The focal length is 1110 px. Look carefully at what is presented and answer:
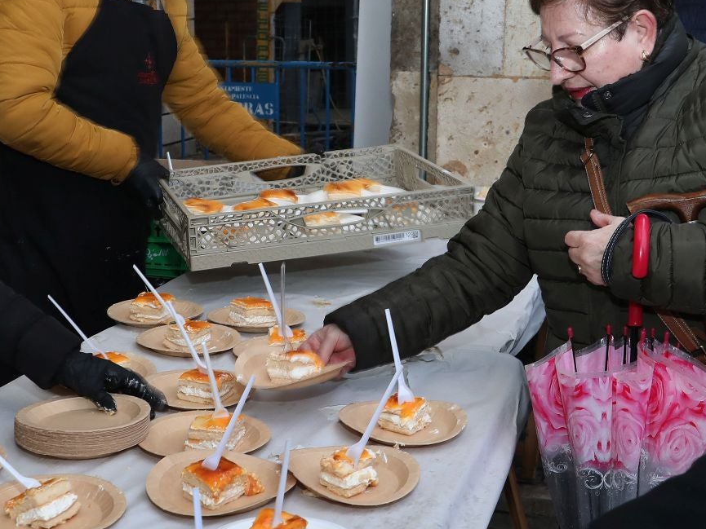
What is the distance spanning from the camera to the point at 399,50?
5.96 meters

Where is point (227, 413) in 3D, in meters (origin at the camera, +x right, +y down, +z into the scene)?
(-0.27, 0.32, 2.38)

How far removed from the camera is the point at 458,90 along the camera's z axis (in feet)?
19.0

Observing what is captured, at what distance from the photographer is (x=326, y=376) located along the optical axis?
8.72 ft

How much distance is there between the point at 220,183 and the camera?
161 inches

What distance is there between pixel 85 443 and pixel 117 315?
3.70ft

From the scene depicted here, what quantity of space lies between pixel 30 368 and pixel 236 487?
26.9 inches

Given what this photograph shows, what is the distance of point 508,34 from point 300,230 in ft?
8.34

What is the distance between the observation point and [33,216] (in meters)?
3.86

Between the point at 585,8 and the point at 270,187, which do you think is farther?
the point at 270,187

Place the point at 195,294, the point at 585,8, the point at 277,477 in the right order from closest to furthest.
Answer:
the point at 277,477
the point at 585,8
the point at 195,294

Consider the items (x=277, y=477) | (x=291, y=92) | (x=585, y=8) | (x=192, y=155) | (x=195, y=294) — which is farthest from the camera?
(x=291, y=92)

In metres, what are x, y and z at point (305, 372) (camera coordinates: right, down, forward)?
(-0.11, 0.26, 2.64)

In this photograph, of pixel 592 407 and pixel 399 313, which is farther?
pixel 399 313

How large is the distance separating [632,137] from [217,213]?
4.34 ft

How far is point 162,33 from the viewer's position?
13.2 ft

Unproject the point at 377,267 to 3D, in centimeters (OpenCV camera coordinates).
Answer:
(9, 1, 413)

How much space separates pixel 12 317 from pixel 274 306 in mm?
866

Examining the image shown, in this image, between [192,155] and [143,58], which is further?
[192,155]

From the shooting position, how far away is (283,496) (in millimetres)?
2000

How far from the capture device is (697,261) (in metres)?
2.33

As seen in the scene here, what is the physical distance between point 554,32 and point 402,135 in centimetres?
339

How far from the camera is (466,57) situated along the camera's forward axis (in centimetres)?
573
